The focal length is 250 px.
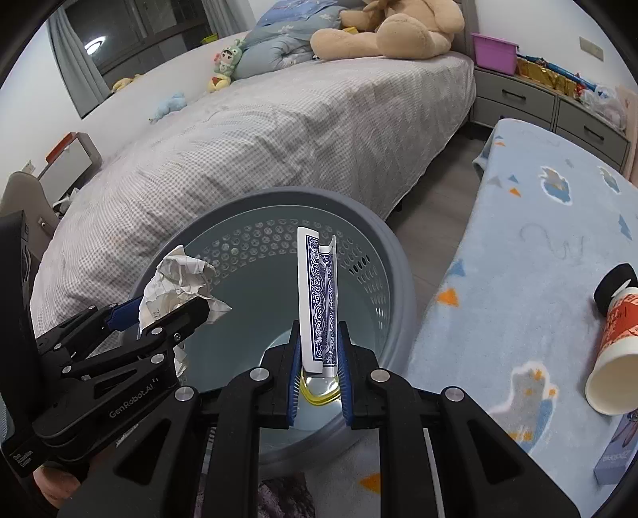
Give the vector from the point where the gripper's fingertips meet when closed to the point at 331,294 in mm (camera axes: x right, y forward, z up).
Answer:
(5, 6, 21)

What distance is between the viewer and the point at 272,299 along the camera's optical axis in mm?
353

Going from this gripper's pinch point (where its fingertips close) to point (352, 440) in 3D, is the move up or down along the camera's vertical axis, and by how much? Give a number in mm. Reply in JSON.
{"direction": "down", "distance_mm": 58}

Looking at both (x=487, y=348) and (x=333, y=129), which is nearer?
(x=487, y=348)

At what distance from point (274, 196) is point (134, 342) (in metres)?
0.20

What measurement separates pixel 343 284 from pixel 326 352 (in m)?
0.18

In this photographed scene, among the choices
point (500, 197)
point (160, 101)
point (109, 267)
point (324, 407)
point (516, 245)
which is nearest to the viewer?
point (516, 245)

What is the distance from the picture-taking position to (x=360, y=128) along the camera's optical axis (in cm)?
43.8

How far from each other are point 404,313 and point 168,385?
0.13 meters

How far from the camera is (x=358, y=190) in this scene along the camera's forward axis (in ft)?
1.65

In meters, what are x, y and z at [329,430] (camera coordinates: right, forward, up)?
(0.005, 0.103, -0.082)

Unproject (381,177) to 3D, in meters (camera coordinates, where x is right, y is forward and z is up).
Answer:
(0.153, 0.562, 0.219)

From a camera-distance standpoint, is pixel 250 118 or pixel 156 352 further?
pixel 250 118

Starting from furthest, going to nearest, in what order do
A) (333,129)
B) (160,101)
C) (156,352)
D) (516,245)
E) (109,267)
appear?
(160,101)
(333,129)
(109,267)
(516,245)
(156,352)

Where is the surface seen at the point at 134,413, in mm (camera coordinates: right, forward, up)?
(-77, 66, -61)

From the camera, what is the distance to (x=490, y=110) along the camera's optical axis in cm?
82.2

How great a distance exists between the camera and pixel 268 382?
7.3 centimetres

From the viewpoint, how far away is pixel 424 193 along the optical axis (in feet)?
2.74

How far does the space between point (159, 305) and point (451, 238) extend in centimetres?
77.0

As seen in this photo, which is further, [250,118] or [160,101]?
[160,101]

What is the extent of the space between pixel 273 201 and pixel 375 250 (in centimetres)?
12.7

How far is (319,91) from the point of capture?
371 mm

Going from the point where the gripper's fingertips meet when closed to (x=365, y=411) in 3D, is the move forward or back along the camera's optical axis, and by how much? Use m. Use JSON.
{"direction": "back", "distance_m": 0.065}

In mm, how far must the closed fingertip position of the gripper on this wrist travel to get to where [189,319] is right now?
79

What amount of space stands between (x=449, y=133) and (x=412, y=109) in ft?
1.14

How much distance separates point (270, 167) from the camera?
13.45 inches

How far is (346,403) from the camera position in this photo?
0.231ft
